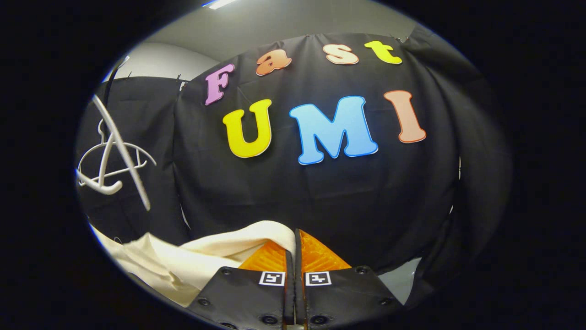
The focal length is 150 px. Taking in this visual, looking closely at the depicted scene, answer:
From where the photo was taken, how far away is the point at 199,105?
792 millimetres

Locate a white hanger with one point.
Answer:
[110,160]

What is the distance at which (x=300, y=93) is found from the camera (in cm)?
61.8

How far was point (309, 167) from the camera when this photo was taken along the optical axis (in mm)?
641

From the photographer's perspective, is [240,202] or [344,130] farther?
[240,202]

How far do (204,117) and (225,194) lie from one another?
0.594 metres

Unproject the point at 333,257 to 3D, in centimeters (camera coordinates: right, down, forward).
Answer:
(2.9, 7.6, 8.7)

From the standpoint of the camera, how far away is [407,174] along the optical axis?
52.0 cm

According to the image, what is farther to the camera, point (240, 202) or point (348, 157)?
point (240, 202)

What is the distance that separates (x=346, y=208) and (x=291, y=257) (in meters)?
0.592

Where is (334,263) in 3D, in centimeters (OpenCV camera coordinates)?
(2.8, 7.6, 7.9)

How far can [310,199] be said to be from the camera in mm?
654

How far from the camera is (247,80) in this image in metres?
0.695

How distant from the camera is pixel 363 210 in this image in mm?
598

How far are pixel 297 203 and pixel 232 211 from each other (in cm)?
38.5

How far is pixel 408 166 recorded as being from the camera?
0.514 metres

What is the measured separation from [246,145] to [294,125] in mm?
275
